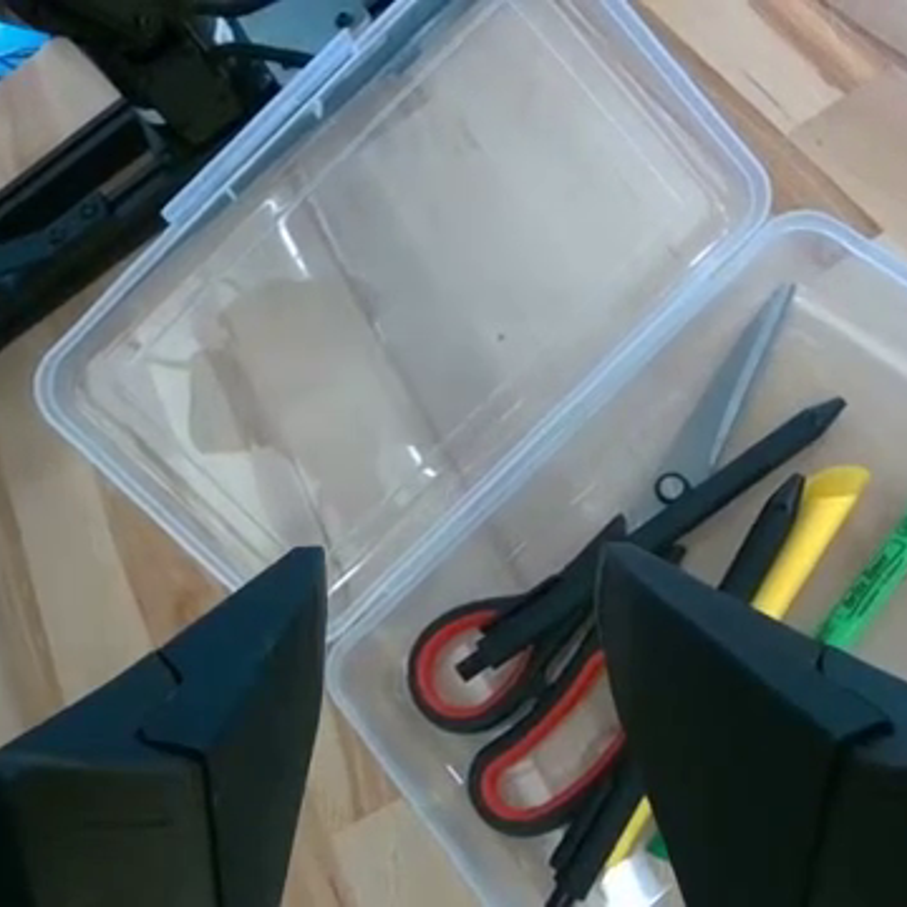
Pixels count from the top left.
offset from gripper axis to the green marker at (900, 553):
0.133 metres to the right and 0.053 metres down
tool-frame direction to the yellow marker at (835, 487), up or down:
down
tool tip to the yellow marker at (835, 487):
0.182 metres
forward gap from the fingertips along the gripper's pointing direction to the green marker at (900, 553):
0.113 metres
